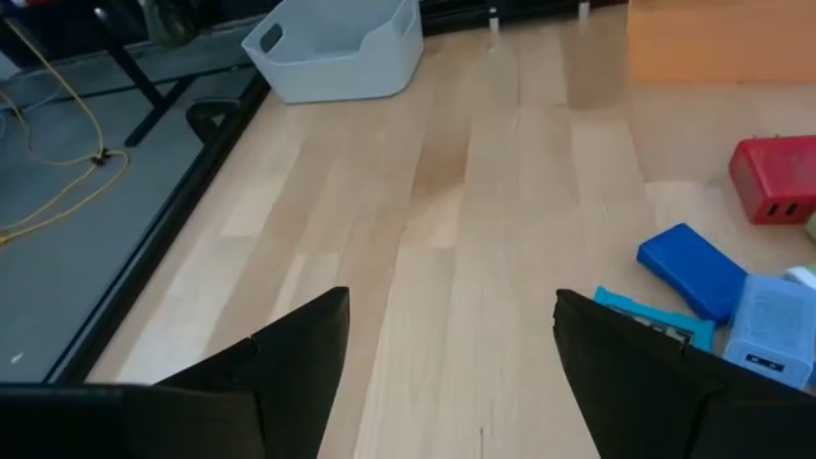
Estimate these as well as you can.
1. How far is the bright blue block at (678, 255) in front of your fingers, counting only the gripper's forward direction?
138 mm
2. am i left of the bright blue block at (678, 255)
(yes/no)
yes
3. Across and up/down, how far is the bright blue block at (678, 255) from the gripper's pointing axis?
155 mm to the right, then 44 mm down
